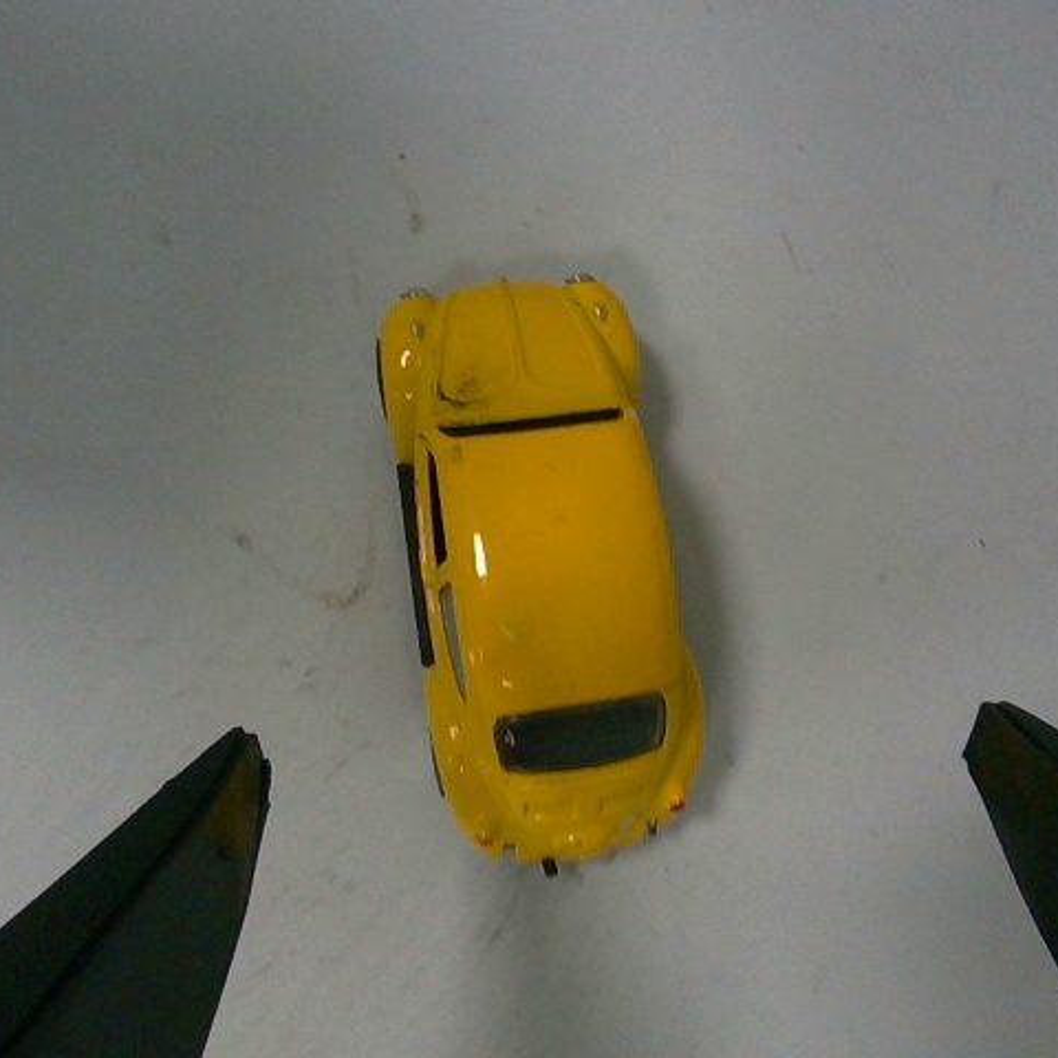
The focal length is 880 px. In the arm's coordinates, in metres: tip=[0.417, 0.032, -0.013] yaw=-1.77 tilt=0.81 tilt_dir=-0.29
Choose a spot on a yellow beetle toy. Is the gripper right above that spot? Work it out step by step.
Yellow beetle toy: at (538, 576)
Where the gripper would land: (541, 748)
Error right in the picture: about -0.001 m
Error up in the picture: about 0.025 m
Picture right, in the arm's axes = (cos(yaw), sin(yaw)) = (cos(-1.77), sin(-1.77)) = (-0.198, -0.980)
Picture up, in the arm's axes = (-sin(yaw), cos(yaw)) = (0.980, -0.198)
Move = error right * picture right + error up * picture up = -0.001 * (-0.198, -0.980) + 0.025 * (0.980, -0.198) = (0.025, -0.004) m
Goal = tip + move = (0.417, 0.032) + (0.025, -0.004) = (0.442, 0.028) m
Length of the move = sqrt(0.025^2 + (-0.004)^2) = 0.025 m
Lined up (within 0.02 m)? 0.025 >= 0.02, so no
